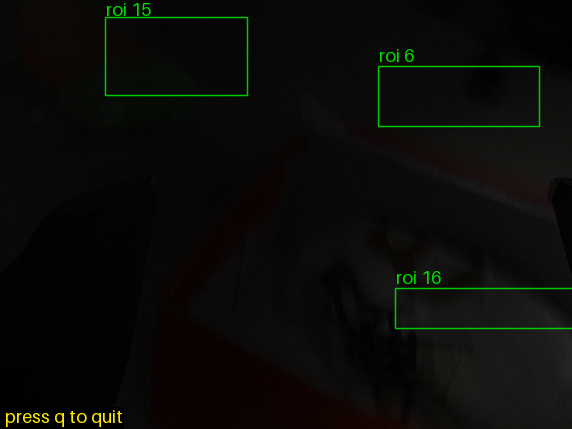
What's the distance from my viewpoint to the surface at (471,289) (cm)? 26.3
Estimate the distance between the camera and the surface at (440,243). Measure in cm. 28.2
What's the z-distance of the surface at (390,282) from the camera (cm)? 26.2
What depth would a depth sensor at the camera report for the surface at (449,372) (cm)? 24.6
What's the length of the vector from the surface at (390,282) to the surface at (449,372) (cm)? 4.4
